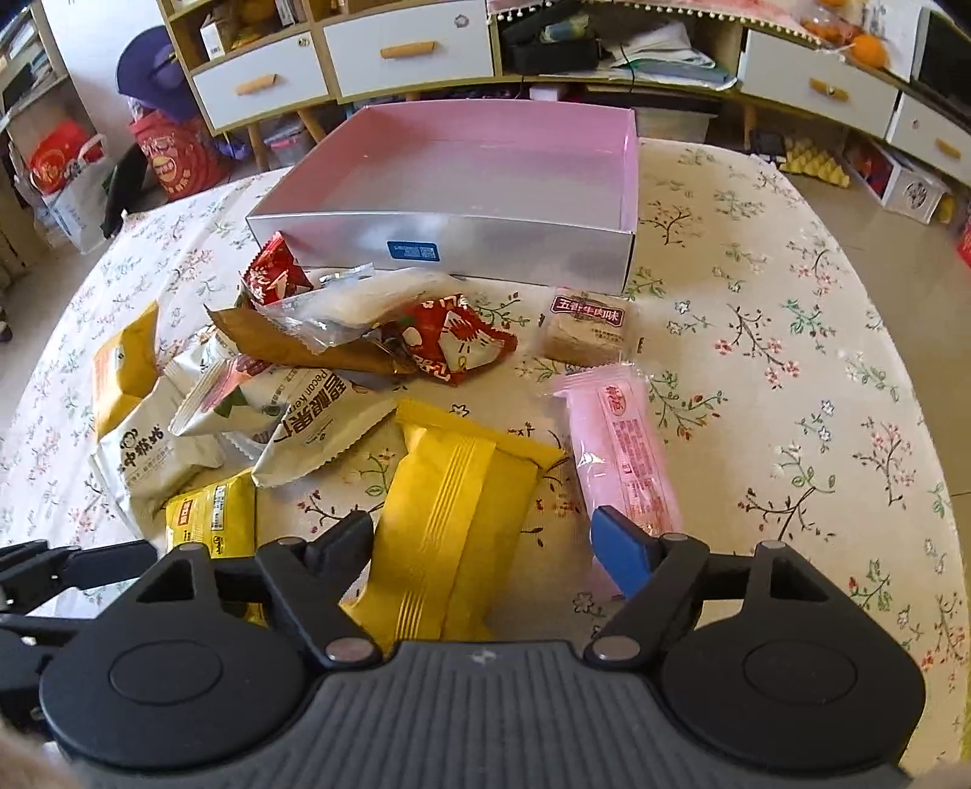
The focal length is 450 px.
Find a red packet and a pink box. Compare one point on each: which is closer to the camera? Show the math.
Red packet: at (443, 332), depth ≈ 20.3 cm
Pink box: at (514, 190), depth ≈ 31.2 cm
Comparison: 20.3 < 31.2
Closer: red packet
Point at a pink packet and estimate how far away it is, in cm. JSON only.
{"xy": [618, 450], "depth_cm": 16.9}
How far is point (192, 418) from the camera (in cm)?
16.3
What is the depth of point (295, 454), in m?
0.181
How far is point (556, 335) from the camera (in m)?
0.211
